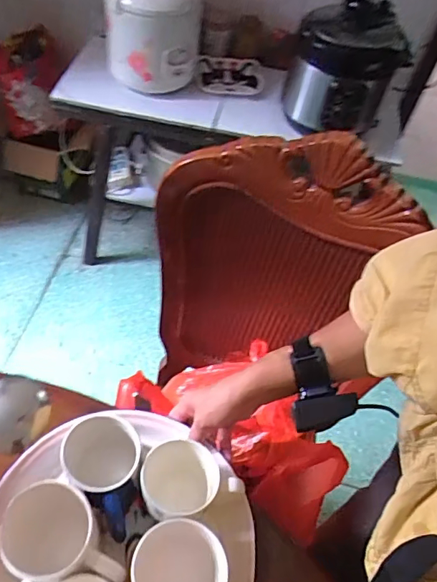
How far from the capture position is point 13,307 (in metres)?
1.637

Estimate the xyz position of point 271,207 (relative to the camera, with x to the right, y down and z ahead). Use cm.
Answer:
(7.4, -11.8, 71.7)

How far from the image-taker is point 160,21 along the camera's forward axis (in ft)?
4.762

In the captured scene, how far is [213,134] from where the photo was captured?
59.16 inches

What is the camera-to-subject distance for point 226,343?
0.924m

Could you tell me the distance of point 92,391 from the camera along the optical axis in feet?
4.997

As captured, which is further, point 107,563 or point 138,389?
point 138,389

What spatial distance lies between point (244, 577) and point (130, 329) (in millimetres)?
1199

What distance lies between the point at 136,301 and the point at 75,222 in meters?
0.449

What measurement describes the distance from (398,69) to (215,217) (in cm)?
89.0

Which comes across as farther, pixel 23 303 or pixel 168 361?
pixel 23 303

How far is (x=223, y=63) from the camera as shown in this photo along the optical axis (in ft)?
5.362

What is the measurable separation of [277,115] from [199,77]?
0.272 m

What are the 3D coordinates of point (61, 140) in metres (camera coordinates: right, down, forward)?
(-0.611, -0.583, 1.892)

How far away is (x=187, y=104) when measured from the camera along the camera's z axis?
1.484m

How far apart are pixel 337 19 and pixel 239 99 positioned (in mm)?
360

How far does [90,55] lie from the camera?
177.1cm

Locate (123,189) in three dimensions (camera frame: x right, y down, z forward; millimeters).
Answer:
(-341, -360, 1740)

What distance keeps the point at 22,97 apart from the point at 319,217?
1512 mm

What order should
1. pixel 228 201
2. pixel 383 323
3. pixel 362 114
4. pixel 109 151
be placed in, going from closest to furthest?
pixel 383 323
pixel 228 201
pixel 362 114
pixel 109 151

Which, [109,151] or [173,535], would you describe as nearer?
[173,535]

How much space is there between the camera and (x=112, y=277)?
5.748 ft

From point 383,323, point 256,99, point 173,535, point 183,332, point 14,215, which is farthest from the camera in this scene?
point 14,215
